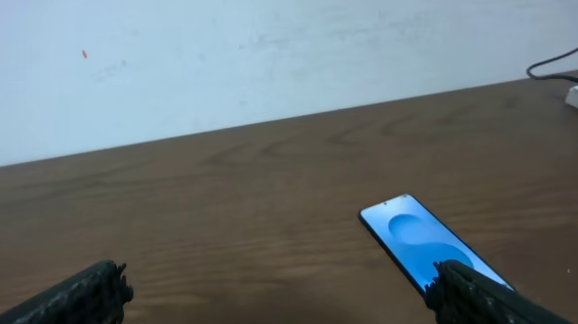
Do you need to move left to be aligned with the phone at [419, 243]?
no
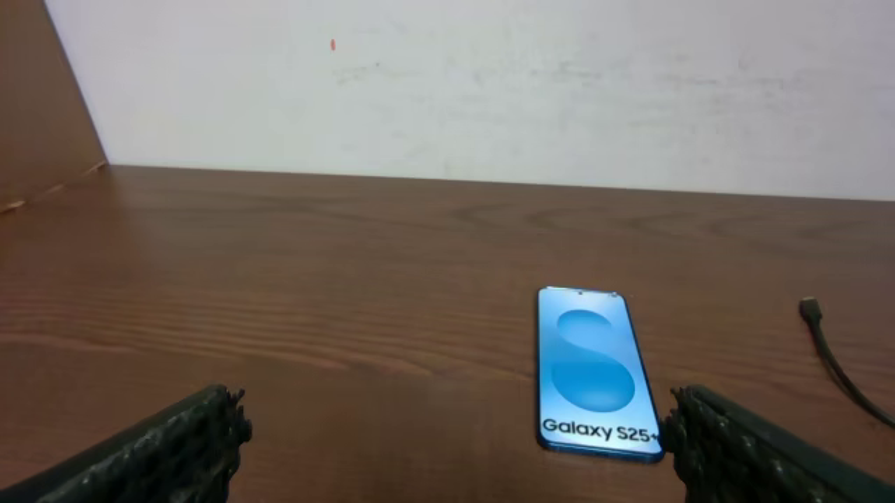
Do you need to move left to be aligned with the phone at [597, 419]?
no
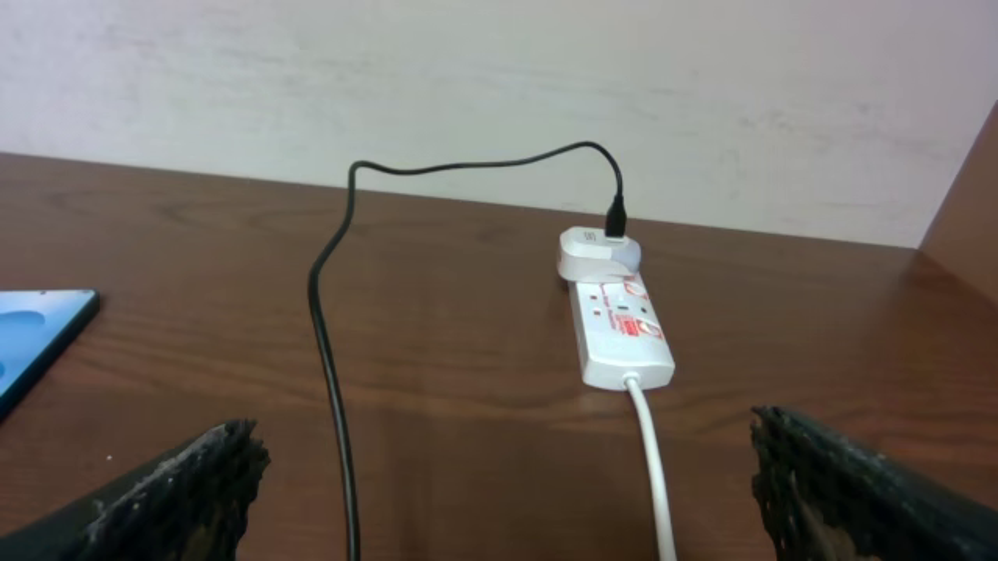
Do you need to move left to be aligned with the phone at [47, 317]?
yes
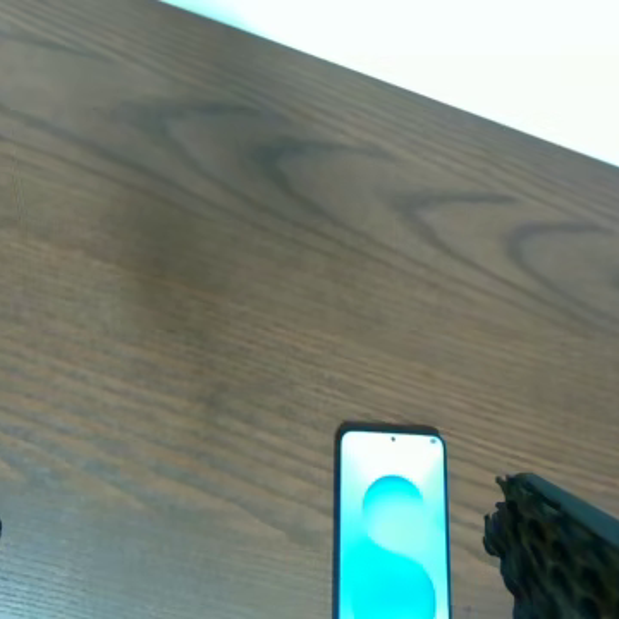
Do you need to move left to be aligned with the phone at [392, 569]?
no
